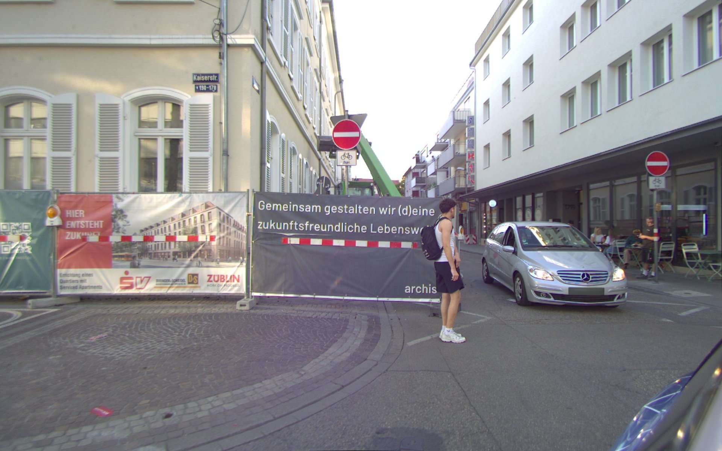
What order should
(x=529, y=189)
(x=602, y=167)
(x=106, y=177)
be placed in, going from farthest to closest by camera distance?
(x=529, y=189) → (x=602, y=167) → (x=106, y=177)

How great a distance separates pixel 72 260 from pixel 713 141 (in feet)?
50.0

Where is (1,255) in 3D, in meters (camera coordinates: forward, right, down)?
(6.68, -6.35, 0.59)

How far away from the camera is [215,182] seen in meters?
7.31

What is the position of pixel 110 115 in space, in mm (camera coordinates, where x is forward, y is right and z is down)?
(7253, -4771, -1980)

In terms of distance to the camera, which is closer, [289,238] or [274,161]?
[289,238]

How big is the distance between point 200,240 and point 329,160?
2078 cm

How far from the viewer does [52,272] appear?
22.0ft

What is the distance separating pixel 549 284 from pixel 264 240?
5.06 metres

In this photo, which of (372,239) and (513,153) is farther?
(513,153)

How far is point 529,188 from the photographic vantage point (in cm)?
2084

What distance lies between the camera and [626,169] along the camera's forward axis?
1328 cm

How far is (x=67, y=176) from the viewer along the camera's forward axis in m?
7.26

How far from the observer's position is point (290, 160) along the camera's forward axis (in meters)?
12.5

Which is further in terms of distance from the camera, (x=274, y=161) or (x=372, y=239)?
(x=274, y=161)

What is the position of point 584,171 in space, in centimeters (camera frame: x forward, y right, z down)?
(1561, 953, -202)

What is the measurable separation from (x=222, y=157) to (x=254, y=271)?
232 cm

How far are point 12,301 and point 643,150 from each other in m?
16.0

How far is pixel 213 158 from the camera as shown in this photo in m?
7.26

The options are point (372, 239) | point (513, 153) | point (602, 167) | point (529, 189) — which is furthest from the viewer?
point (513, 153)

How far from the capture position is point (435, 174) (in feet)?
154

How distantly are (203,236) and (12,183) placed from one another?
14.5 feet

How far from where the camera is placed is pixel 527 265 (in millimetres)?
6986
